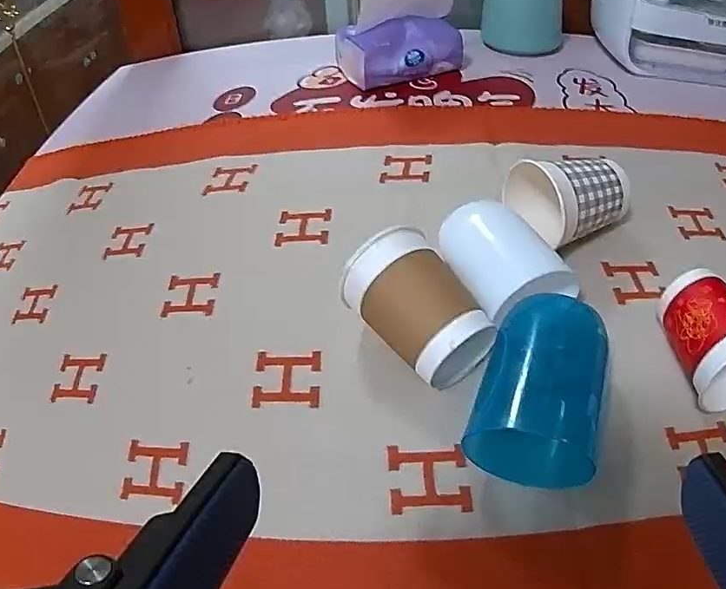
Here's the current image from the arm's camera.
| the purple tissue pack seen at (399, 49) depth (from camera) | 59 centimeters |
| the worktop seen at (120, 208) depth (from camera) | 51 centimeters |
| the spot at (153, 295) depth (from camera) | 42 centimeters |
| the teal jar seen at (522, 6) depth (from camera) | 60 centimeters |
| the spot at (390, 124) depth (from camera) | 55 centimeters |
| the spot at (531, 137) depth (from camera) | 51 centimeters |
